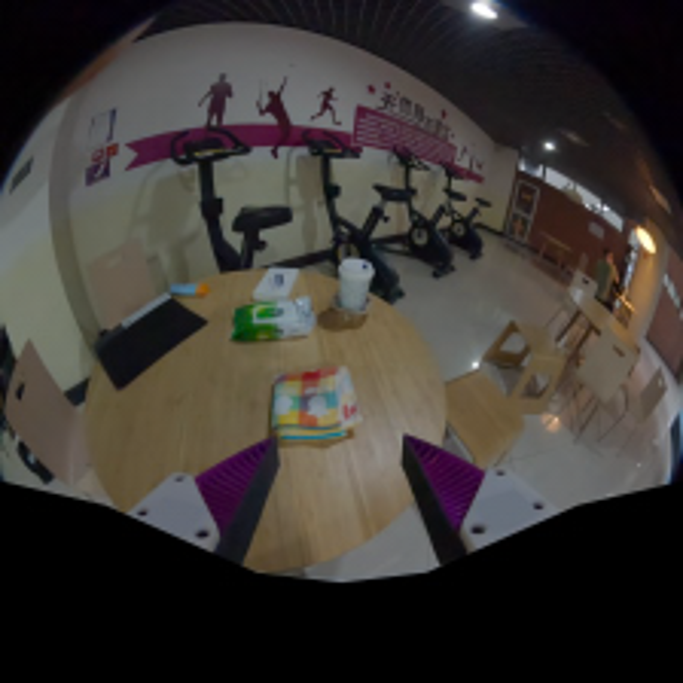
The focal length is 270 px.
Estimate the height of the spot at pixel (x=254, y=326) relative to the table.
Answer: It's 32 mm up.
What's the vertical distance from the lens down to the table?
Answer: The camera is at 427 mm.
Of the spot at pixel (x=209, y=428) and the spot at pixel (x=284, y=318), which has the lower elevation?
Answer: The spot at pixel (x=209, y=428) is lower.
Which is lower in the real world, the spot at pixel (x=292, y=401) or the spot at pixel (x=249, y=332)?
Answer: The spot at pixel (x=249, y=332) is lower.
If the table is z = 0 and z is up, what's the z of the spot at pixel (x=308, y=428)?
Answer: It's 31 mm up.
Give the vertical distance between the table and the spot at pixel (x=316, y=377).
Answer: It's 53 mm up.
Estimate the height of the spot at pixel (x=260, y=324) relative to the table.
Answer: Its height is 37 mm.
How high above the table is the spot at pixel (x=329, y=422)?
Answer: It's 42 mm up.
